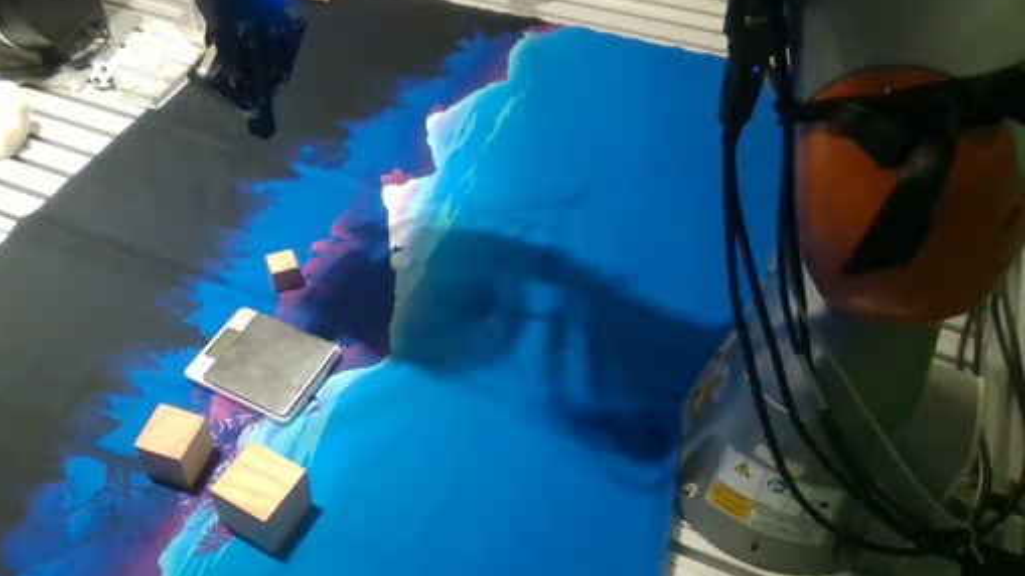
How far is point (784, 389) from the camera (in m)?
0.669
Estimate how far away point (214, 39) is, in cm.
74.7
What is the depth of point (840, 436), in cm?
65.8
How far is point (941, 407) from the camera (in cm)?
65.8
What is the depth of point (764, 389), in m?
0.682
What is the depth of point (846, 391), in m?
0.650
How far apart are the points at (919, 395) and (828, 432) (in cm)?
6.4
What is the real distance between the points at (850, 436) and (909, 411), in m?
0.042
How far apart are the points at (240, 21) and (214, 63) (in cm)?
4.3
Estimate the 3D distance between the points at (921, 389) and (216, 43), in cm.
58.6
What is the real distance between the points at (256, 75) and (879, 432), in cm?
55.1
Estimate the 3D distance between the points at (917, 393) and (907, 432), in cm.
2.9
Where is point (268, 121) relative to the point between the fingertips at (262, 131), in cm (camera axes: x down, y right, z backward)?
-0.8, 0.6, 0.8
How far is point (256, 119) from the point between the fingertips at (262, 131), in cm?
2.7
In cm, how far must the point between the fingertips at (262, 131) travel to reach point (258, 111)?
3.1
